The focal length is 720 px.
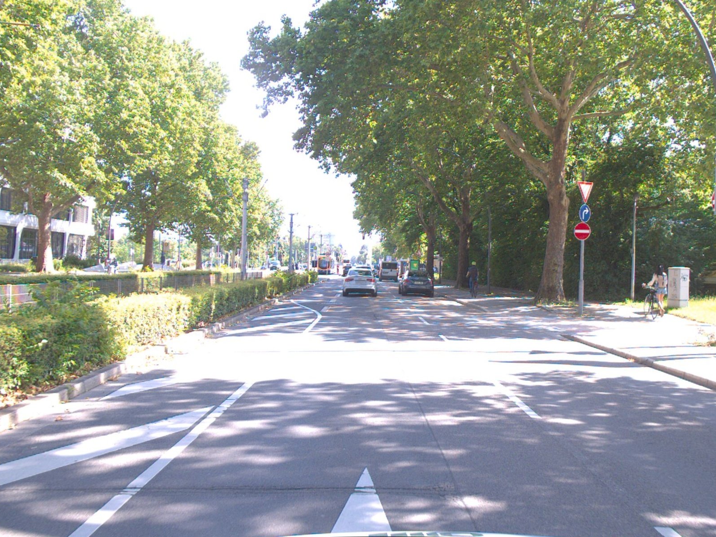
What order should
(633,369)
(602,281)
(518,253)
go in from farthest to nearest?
1. (518,253)
2. (602,281)
3. (633,369)

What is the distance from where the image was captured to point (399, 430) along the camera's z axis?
6799 millimetres

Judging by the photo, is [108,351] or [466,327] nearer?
[108,351]

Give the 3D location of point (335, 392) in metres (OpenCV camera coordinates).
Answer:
(-0.27, 1.46, 9.01)

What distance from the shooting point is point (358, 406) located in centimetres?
803

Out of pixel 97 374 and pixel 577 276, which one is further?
pixel 577 276

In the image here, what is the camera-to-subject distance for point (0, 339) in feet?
24.4

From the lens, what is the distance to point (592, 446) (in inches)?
251

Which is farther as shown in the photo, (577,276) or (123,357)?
(577,276)

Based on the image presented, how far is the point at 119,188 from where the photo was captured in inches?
2574

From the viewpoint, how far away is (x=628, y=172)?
31805mm

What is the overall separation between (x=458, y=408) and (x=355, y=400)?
1194mm

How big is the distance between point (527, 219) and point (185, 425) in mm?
42081

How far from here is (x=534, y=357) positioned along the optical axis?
515 inches

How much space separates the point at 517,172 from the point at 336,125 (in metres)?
12.5

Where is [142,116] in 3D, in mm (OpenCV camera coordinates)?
(-14770, -9981, 50242)

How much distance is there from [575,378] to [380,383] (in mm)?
3150

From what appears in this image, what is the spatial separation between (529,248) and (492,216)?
4785 mm

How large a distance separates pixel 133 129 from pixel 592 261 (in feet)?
105

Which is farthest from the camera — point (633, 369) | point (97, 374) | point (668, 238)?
point (668, 238)

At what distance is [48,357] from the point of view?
8.65 m

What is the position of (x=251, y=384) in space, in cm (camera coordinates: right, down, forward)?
(-139, 144, 948)

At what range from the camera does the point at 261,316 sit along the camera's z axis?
2295 cm
